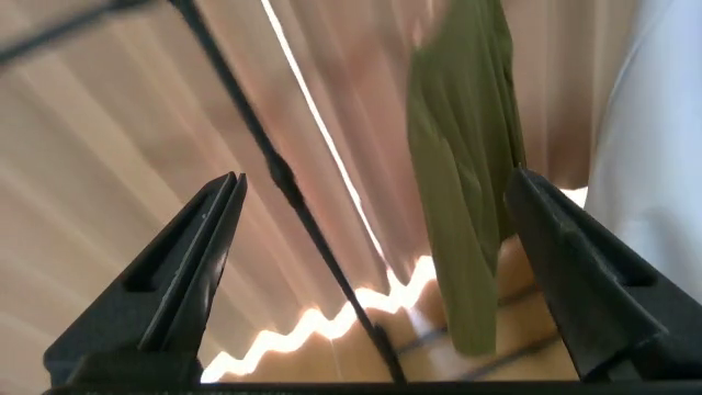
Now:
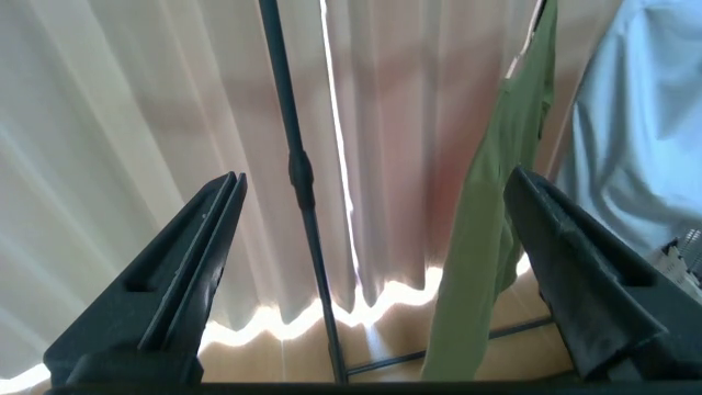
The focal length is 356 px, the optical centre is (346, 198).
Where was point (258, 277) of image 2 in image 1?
[291, 280]
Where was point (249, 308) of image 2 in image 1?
[293, 313]
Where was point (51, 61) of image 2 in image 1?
[61, 133]
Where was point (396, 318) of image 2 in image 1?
[433, 293]
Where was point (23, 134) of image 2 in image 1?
[57, 200]
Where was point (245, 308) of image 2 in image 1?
[289, 314]
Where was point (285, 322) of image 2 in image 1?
[328, 317]
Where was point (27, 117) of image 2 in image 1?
[57, 185]
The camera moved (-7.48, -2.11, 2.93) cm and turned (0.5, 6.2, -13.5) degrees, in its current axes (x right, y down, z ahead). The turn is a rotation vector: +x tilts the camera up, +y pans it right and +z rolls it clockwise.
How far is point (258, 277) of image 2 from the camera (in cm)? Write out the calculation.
Match in image 1: (291, 280)
Lens distortion: small
Without the rotation = (291, 280) rotated by (-0.5, -6.2, 13.5) degrees = (232, 265)
Parallax in x = 232 - 258 = -26 px
Pixels from centre = 232 - 346 = -114 px
Depth = (focal length * move right - pixels from centre * move ahead) / parallax = (356 * (-7.48) - (-114) * 2.93) / (-26) = (-2662.88 - (-334.02)) / (-26) = -2328.86 / (-26) = 89.6 cm
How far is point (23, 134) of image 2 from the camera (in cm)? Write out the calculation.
Match in image 1: (57, 200)
Lens distortion: small
Without the rotation = (57, 200) rotated by (-0.5, -6.2, 13.5) degrees = (-5, 124)
Parallax in x = -5 - 23 = -28 px
Pixels from centre = -5 - 346 = -351 px
Depth = (focal length * move right - pixels from centre * move ahead) / parallax = (356 * (-7.48) - (-351) * 2.93) / (-28) = (-2662.88 - (-1028.43)) / (-28) = -1634.45 / (-28) = 58.4 cm
